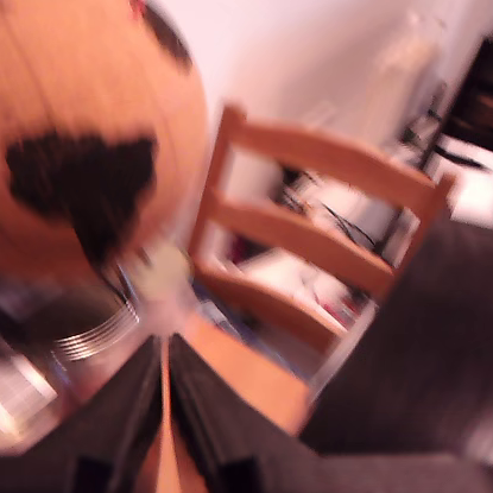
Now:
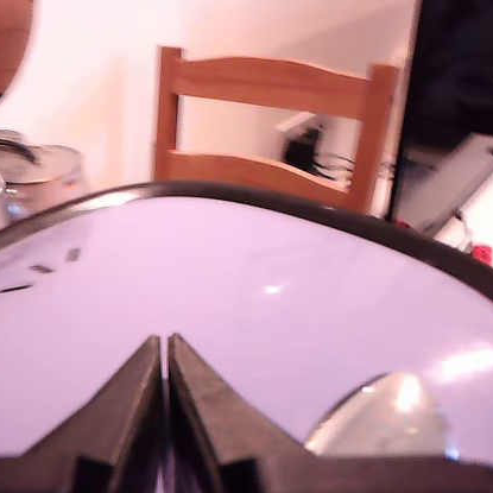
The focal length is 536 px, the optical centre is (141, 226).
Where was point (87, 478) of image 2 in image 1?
on the gripper
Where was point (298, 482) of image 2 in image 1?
on the gripper
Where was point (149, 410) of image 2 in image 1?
on the gripper
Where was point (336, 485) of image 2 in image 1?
on the gripper
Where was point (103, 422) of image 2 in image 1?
on the gripper
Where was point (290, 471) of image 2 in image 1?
on the gripper
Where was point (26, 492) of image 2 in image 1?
on the gripper
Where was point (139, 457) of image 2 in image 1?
on the gripper
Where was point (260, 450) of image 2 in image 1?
on the gripper
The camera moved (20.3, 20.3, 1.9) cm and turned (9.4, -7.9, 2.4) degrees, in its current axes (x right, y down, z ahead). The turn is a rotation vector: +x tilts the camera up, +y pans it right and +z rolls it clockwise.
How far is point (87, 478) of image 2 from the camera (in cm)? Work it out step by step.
In image 1: it moves with the camera, so can't triangulate
Estimated depth ≈ 6.2 cm
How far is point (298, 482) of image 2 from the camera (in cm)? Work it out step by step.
In image 1: it moves with the camera, so can't triangulate
Estimated depth ≈ 5.4 cm
